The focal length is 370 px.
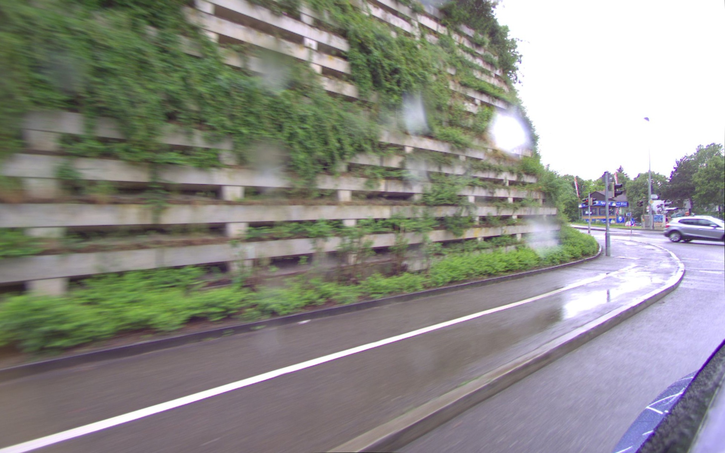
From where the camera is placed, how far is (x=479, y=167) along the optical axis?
11.3 meters

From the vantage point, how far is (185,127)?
578 centimetres

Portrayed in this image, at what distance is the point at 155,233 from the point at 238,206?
4.13 feet

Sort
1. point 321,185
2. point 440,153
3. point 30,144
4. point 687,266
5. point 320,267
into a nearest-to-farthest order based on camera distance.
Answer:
point 30,144 → point 320,267 → point 321,185 → point 440,153 → point 687,266

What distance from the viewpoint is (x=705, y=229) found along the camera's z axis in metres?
21.5

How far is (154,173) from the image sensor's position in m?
5.38

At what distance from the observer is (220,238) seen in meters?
5.83

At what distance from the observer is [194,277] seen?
5505mm

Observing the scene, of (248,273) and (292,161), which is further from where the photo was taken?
(292,161)

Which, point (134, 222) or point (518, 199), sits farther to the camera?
point (518, 199)

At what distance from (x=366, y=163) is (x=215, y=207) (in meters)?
3.62

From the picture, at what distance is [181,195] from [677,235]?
27.9 meters

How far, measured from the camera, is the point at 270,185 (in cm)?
658

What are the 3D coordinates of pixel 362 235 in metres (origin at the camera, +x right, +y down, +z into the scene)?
(0.09, 0.23, 6.73)

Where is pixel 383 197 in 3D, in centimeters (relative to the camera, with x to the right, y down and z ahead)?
(60, -55, 857)

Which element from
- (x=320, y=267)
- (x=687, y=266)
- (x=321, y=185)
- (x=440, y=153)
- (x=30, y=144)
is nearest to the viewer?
(x=30, y=144)

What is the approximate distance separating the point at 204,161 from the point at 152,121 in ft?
2.90

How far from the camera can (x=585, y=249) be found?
13913mm

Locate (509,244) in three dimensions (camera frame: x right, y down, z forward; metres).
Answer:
(4.61, 0.66, 11.39)

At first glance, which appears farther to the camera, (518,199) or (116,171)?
(518,199)

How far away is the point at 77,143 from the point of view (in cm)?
478

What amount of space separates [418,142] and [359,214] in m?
3.09

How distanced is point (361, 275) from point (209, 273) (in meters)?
2.60
